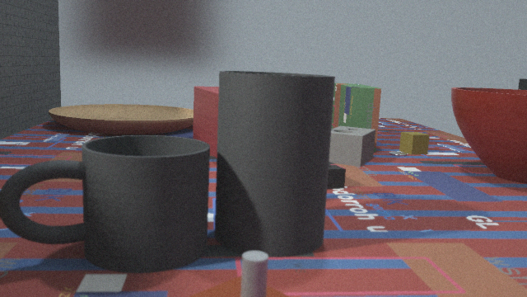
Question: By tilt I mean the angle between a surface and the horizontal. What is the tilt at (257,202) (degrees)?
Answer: About 90°

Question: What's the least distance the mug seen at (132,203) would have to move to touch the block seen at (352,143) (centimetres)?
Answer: About 27.8 cm

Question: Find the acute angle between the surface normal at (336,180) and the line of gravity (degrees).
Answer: About 90°

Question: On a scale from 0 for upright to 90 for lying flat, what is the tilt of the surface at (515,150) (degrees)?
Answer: About 36°

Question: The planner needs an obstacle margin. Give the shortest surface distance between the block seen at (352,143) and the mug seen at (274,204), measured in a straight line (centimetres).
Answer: About 19.0 cm

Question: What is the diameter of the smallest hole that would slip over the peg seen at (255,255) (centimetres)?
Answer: About 0.9 cm

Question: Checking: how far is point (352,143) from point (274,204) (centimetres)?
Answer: About 28.9 cm

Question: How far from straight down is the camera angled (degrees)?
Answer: About 80°

